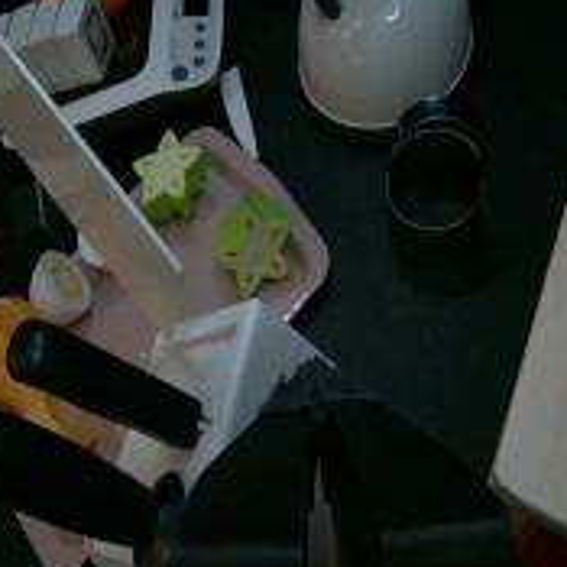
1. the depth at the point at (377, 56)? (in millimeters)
317 mm
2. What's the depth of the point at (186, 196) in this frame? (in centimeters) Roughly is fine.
34 cm
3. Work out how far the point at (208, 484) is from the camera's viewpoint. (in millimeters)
84 mm
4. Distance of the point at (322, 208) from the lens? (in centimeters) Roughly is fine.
34 cm
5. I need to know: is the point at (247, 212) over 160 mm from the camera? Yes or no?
Yes
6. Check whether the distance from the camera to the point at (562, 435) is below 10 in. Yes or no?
Yes
